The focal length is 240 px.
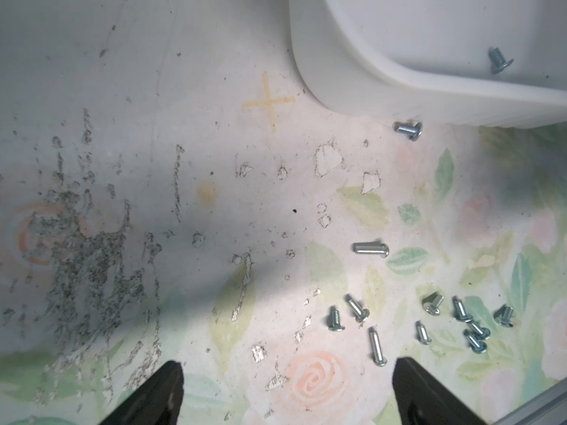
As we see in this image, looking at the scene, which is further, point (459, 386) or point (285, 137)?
point (459, 386)

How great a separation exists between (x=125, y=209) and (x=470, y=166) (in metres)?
0.242

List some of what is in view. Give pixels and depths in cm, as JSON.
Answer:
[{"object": "long screw", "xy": [376, 346], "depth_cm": 16.9}]

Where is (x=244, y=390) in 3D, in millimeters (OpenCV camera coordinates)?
(-25, 109, 151)

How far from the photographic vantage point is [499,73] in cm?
18.7

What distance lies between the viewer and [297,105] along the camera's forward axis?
153 mm

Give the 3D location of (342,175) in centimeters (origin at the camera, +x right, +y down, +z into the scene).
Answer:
(4.0, -2.3, 16.2)

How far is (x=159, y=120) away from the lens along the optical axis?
137 millimetres

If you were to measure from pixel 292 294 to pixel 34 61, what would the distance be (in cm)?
17.8

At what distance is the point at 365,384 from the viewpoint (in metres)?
0.171

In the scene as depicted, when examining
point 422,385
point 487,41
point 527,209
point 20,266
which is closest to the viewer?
point 422,385

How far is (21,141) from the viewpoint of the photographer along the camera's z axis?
12.3cm

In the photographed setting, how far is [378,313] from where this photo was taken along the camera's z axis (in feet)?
0.564

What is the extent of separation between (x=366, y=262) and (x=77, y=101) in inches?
7.52

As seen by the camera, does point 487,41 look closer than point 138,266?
No

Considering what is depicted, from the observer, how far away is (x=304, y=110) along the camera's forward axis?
0.507 feet

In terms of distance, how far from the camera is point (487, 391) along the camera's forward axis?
20.0 cm

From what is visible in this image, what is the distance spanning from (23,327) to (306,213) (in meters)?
0.163
